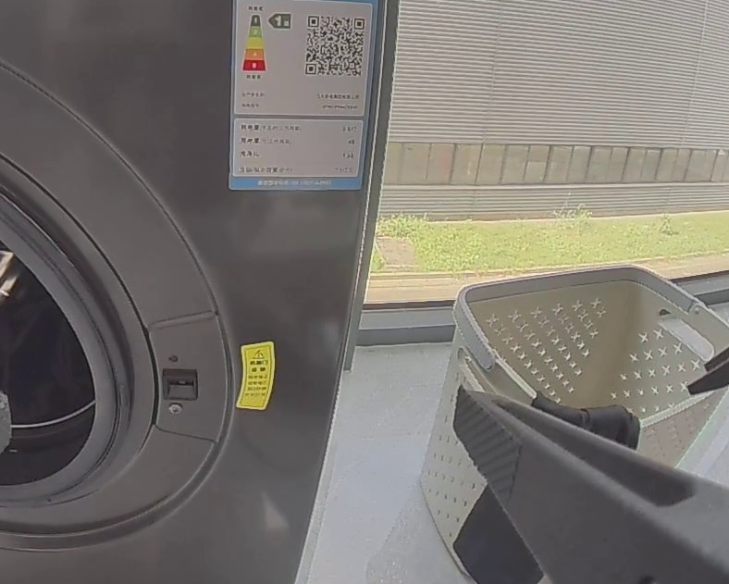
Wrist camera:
> Give me the range from the camera to the grey washing machine at <73, 3>.
Options: 6.1 inches | 10.2 inches
6.1 inches
> camera to the surface at <552, 172> distance pls
Options: 21.0 inches | 42.7 inches | 87.0 inches | 10.3 inches
42.7 inches
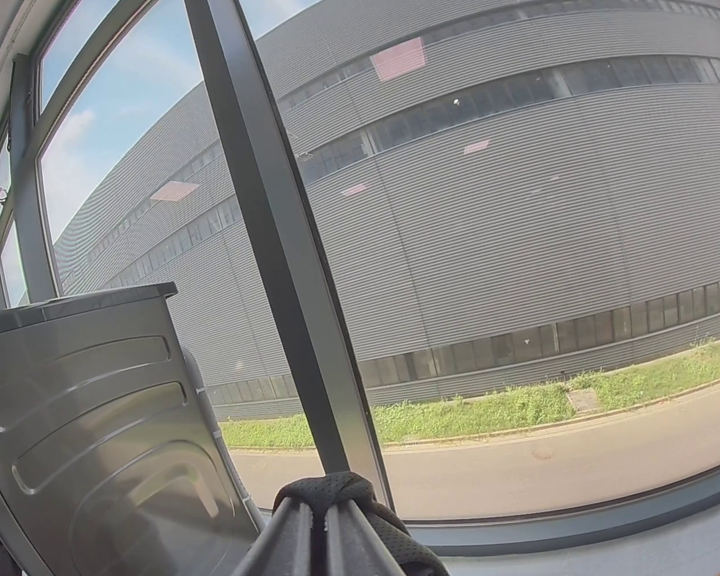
> Give me the range from the camera to the surface at <490, 117>.
Options: 94.6 inches | 45.0 inches | 21.4 inches
21.4 inches
> camera to the surface at <557, 133> distance pls
Options: 19.7 inches | 7.0 inches | 33.0 inches | 11.7 inches
19.7 inches
